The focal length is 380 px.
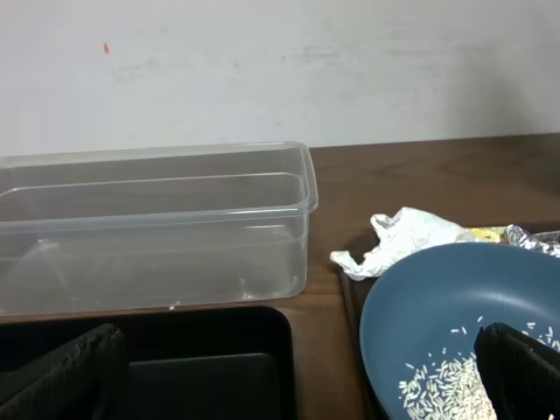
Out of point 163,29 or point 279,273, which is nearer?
point 279,273

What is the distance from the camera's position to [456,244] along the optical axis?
0.981 feet

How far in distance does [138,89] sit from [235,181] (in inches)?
10.77

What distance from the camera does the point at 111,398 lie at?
9.4cm

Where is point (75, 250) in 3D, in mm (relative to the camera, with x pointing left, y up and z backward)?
(160, -31, -303)

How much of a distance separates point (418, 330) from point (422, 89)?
1.393 feet

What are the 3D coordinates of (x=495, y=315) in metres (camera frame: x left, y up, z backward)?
(-0.171, -0.084, -0.290)

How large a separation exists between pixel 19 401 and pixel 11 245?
11.12 inches

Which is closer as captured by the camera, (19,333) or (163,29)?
(19,333)

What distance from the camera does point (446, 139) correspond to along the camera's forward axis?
2.033ft

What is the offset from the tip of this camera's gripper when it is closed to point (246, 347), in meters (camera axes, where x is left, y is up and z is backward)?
(0.029, -0.068, -0.187)

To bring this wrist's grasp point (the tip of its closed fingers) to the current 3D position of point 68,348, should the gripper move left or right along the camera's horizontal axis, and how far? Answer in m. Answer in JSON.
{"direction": "left", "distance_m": 0.049}

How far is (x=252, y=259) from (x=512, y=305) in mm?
212

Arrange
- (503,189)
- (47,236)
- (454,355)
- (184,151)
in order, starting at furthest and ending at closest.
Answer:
1. (503,189)
2. (184,151)
3. (47,236)
4. (454,355)

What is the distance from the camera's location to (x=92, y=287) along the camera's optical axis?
327 mm

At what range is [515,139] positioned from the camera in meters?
0.605

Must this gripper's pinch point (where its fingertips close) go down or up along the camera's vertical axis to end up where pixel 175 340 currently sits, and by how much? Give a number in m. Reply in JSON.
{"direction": "down", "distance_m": 0.060}

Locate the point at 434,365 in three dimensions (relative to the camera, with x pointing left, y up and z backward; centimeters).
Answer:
(-10.8, -10.9, -25.8)

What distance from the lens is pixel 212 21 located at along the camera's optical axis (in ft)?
1.731

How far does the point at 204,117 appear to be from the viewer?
59.5cm

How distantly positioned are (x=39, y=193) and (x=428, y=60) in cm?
54.1

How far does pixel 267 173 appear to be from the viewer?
40.2cm

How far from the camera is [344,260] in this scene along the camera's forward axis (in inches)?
13.72

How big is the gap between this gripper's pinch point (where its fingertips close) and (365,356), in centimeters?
14.9

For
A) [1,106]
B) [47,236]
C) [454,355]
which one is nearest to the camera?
[454,355]

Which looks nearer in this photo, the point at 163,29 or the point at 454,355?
the point at 454,355

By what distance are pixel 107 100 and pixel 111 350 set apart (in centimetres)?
56.7
